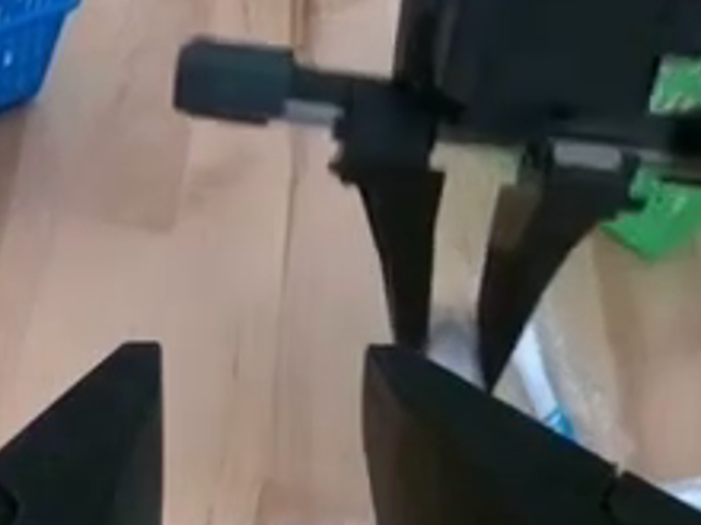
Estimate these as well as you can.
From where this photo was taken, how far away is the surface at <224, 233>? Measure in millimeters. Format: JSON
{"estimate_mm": 425}
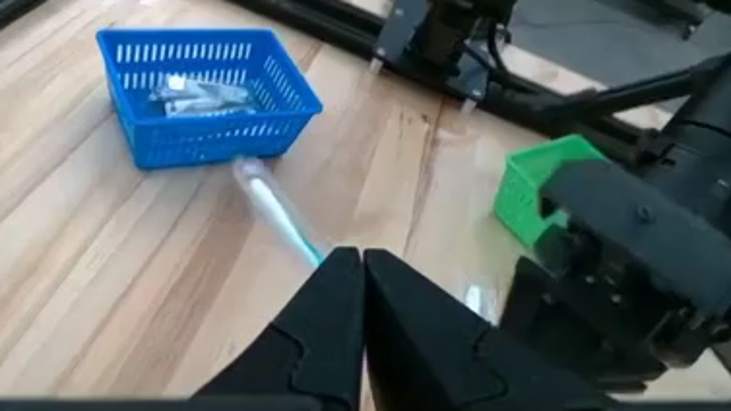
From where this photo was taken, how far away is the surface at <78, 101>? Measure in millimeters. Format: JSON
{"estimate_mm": 479}
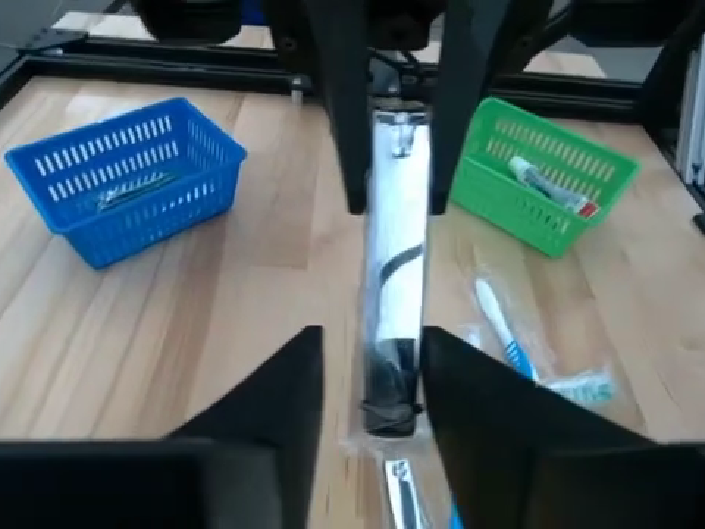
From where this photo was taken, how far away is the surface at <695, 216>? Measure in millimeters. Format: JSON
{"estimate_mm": 465}
